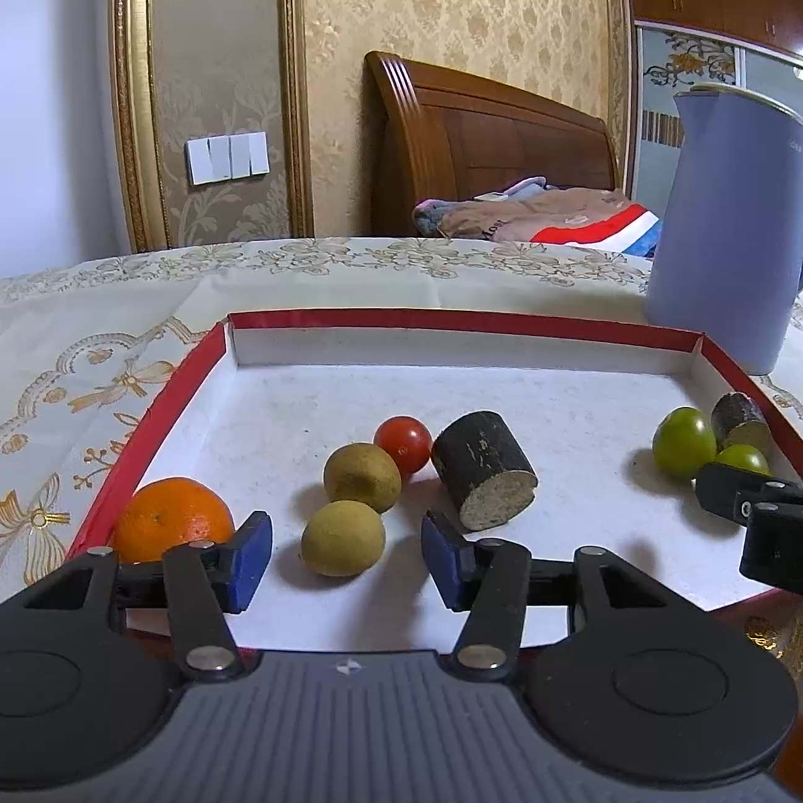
Query: Quick check: the yellow-green fruit @ (343, 542) wider than 0.71 inches? Write 1 for yes and 0 for no.
Result: 1
Query: Guess how far the orange @ (171, 511) is from the lens. [inches] Round it. Reply in plain English.
Result: Roughly 6 inches from the viewpoint.
Query: camera to the red tomato distance pls
[inches] Round it. Reply in plain English.
Result: Approximately 7 inches.
Query: Guess how far the red-rimmed white tray is from the lens. [inches] Round it. Reply in plain English.
Result: About 9 inches from the camera.
Query: camera to the yellow-green fruit @ (343, 542) distance pls
[inches] Round it. Reply in plain English.
Result: 6 inches.
